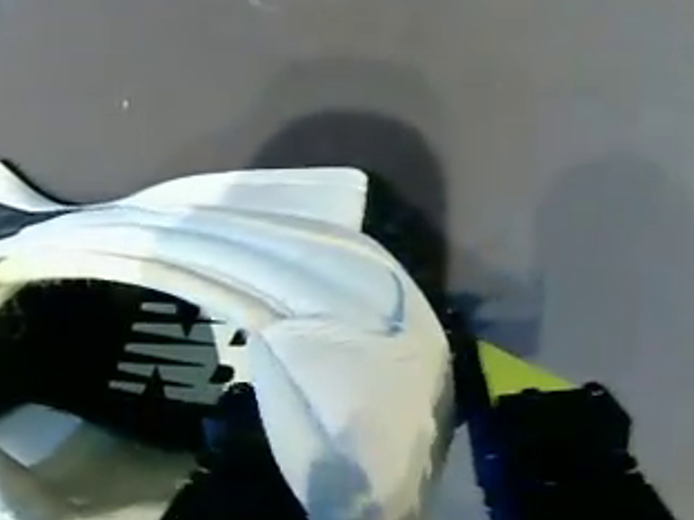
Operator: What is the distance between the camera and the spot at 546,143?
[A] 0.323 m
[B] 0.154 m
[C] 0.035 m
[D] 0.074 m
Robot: B
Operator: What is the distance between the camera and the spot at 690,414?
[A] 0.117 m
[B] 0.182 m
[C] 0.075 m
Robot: B
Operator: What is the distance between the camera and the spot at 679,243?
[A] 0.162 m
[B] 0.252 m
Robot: A
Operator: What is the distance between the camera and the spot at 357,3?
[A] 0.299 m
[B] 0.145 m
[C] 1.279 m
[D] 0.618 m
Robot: B
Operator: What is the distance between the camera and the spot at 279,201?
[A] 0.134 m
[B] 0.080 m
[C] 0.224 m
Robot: A
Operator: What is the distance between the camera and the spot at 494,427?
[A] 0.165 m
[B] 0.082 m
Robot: B
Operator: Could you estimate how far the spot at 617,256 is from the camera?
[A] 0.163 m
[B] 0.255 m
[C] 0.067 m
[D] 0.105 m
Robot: A
